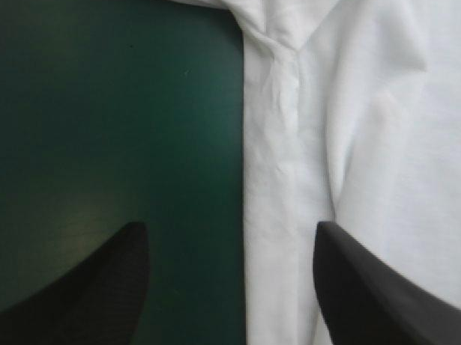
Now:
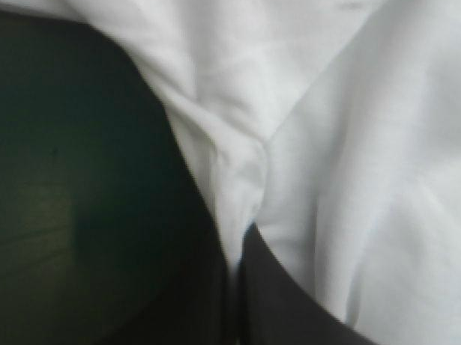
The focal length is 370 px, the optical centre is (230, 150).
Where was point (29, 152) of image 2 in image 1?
[175, 72]
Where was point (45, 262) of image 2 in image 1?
[178, 130]
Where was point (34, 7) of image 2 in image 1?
[186, 0]
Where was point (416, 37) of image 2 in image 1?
[379, 16]
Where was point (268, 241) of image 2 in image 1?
[298, 126]
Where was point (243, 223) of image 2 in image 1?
[285, 106]
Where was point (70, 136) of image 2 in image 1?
[196, 65]
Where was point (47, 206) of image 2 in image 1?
[182, 100]
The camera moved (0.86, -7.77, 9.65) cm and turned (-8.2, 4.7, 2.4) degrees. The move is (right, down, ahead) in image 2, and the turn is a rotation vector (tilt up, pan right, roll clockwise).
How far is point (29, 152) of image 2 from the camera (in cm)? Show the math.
Match in image 1: (175, 72)
Lens distortion: small
Corrected for the turn = (175, 72) rotated by (8.2, -4.7, -2.4) degrees = (136, 16)
Parallax in y = 16 − 152 = -136 px
Pixels from centre = 16 − 150 = -134 px
Depth = (focal length × move down − pixels from centre × move ahead) ÷ parallax = (370 × (-7.77) − (-134) × 9.65) ÷ (-136) = (-2874.9 − (-1293.1)) ÷ (-136) = -1581.8 ÷ (-136) = 11.6 cm
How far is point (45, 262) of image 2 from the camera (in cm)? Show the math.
Match in image 1: (178, 130)
Lens distortion: small
Corrected for the turn = (178, 130) rotated by (8.2, -4.7, -2.4) degrees = (143, 78)
Parallax in y = 78 − 262 = -184 px
Pixels from centre = 78 − 150 = -72 px
Depth = (focal length × move down − pixels from centre × move ahead) ÷ parallax = (370 × (-7.77) − (-72) × 9.65) ÷ (-184) = (-2874.9 − (-694.8)) ÷ (-184) = -2180.1 ÷ (-184) = 11.8 cm
